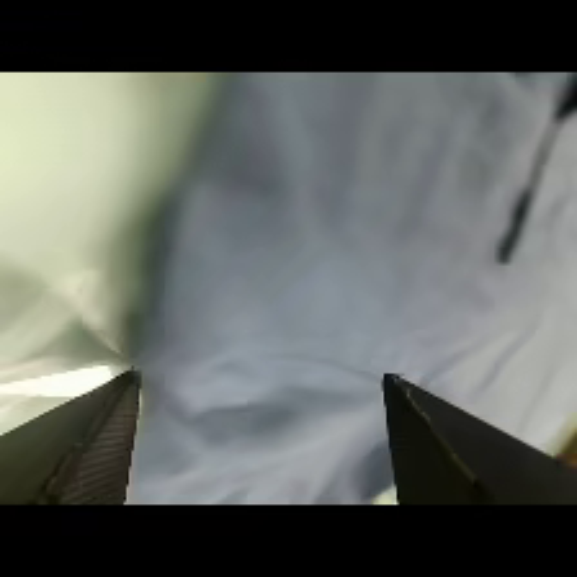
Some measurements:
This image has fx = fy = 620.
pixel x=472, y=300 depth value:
0.314 metres.
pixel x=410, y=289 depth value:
0.267 metres.
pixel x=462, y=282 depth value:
0.295 metres.
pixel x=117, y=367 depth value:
0.186 metres.
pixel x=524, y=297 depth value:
0.361 metres.
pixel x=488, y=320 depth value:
0.343 metres.
